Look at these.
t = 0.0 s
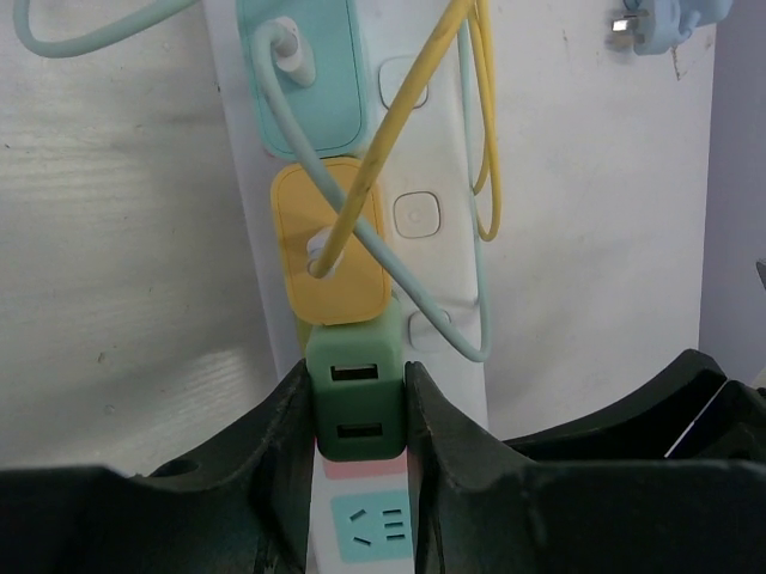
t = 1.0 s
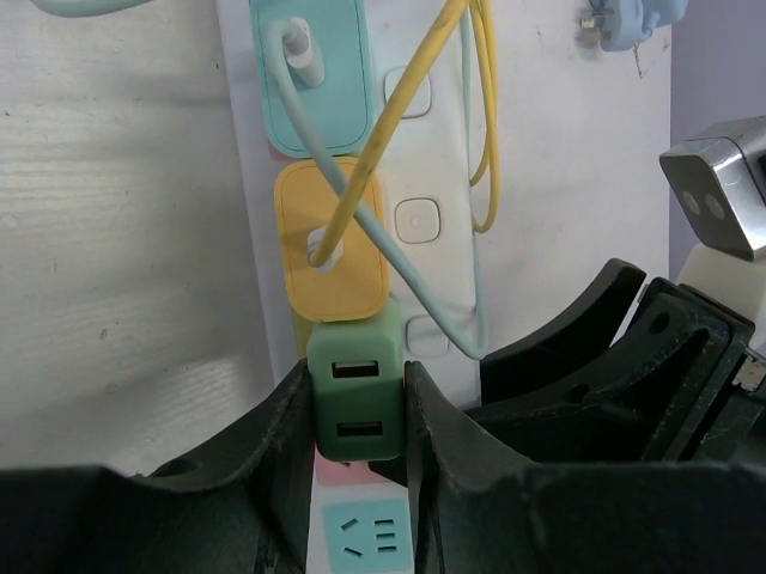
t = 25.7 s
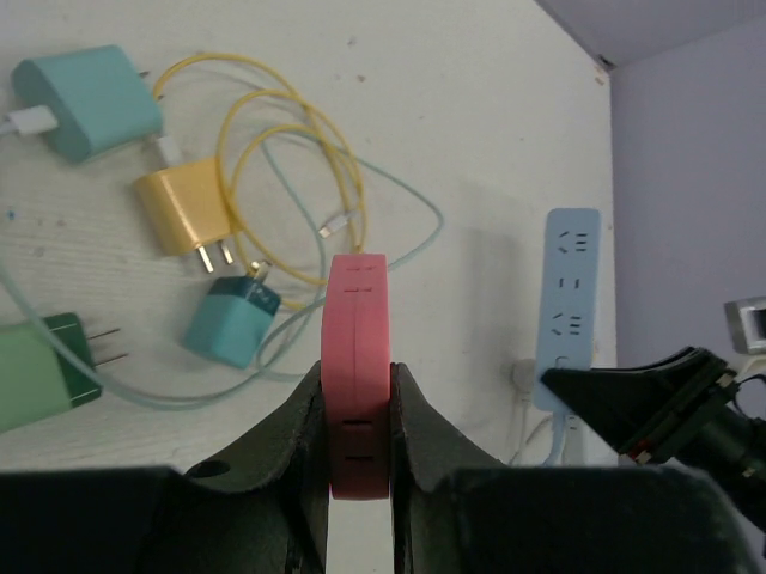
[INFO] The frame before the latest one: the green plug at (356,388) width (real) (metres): 0.025
